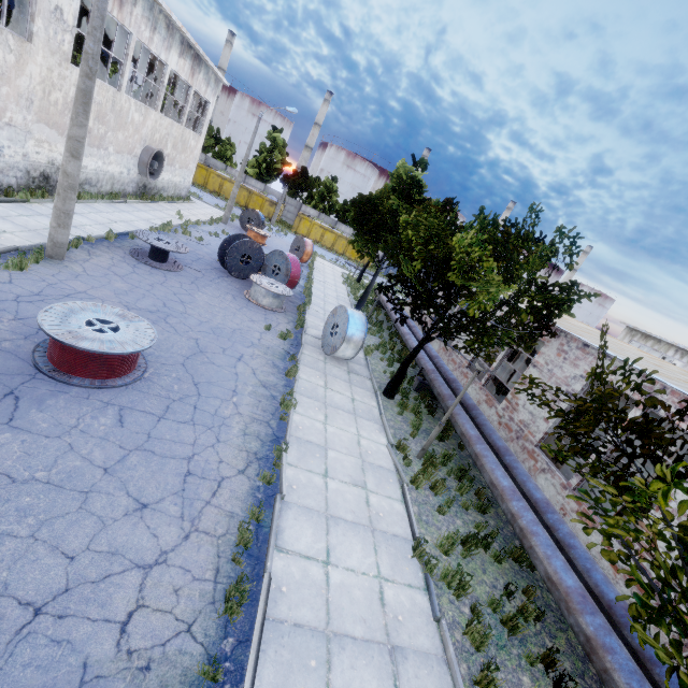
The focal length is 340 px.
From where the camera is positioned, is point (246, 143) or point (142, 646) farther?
point (246, 143)

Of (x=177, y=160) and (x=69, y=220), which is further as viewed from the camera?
(x=177, y=160)

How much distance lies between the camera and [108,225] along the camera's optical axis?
15.7m

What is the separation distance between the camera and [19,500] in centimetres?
459

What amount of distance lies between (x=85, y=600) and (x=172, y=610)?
98 centimetres

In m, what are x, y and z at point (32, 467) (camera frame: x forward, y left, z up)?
(5.04, 4.56, -1.80)

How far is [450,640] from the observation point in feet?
18.4

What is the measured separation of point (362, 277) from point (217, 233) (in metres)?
15.4

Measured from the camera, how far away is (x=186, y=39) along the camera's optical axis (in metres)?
20.9

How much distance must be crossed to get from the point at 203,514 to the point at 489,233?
399 inches

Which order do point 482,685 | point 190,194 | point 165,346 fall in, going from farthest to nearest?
point 190,194 → point 165,346 → point 482,685

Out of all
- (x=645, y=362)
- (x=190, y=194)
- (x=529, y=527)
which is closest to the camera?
(x=529, y=527)

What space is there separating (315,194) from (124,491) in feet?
179

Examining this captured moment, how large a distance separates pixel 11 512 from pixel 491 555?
8712mm

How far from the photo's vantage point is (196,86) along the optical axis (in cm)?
2448

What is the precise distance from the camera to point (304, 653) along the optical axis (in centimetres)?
454

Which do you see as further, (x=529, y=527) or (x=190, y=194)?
(x=190, y=194)

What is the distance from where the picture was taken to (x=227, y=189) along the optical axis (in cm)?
4362

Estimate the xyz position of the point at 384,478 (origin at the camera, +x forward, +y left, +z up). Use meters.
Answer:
(8.52, -1.00, -3.34)

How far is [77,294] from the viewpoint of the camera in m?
9.60

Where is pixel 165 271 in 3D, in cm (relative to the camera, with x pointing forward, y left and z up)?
(1393, 725, 294)

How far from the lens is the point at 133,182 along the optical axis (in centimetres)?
2181

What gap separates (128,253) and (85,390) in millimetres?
9249
